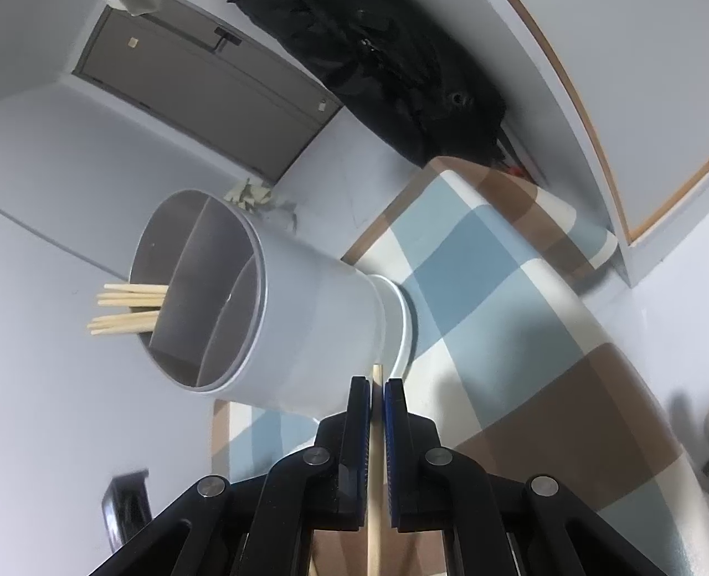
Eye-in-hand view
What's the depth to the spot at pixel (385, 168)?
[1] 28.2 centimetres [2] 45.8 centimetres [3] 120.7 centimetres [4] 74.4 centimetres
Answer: 3
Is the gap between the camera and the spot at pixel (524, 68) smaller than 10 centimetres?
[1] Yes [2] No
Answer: 2
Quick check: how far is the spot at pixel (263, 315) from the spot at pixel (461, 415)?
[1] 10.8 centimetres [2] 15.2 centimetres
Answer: 1
